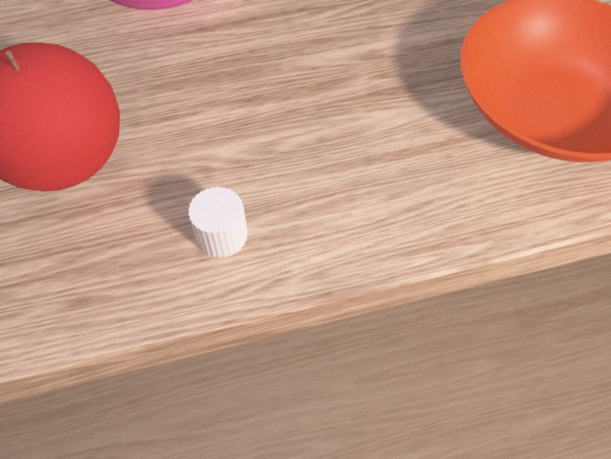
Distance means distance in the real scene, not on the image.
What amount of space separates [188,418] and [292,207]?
659 millimetres

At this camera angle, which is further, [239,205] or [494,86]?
[494,86]

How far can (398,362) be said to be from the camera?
96.3 centimetres

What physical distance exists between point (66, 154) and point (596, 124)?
29.8cm

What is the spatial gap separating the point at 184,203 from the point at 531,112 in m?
0.21

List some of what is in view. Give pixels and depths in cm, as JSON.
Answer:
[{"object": "cap", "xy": [218, 221], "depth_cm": 31.6}]

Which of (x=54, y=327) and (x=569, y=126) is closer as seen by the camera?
(x=54, y=327)

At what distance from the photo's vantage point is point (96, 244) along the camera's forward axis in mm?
339

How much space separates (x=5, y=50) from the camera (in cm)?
31.8

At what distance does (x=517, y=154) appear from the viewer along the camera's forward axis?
1.211 feet

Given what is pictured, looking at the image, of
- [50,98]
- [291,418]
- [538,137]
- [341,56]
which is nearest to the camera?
[50,98]

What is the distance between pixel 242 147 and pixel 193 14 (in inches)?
4.70

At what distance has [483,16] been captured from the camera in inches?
14.98

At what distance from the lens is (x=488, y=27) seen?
1.262 ft

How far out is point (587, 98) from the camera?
15.18 inches

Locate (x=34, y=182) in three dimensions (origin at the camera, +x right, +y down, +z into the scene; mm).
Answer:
(-137, -24, 321)

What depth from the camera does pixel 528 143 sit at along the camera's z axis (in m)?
0.33

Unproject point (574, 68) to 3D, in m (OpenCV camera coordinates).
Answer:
(0.169, -0.101, 0.398)
